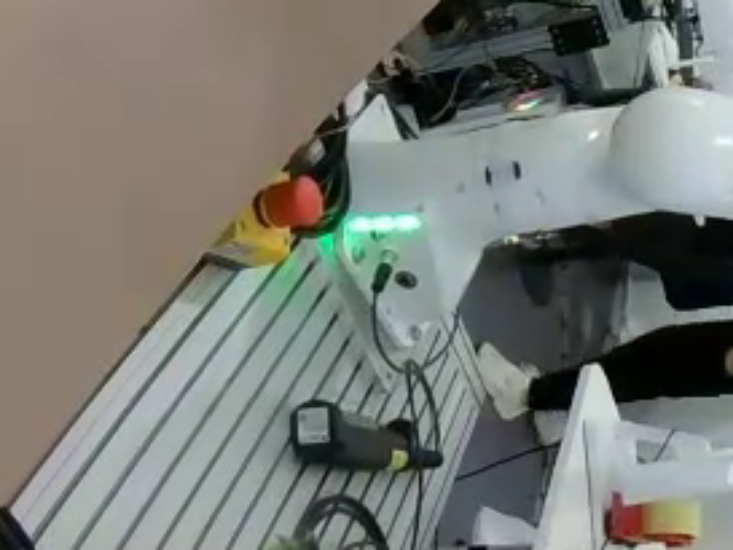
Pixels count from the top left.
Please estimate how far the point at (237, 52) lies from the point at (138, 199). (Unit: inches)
6.1in
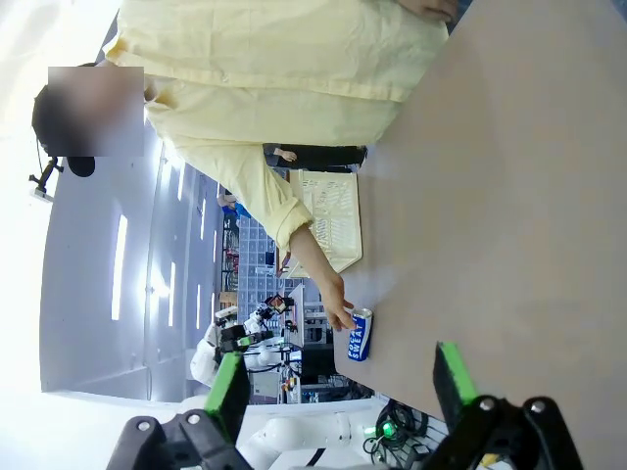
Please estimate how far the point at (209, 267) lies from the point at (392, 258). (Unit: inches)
180.4in
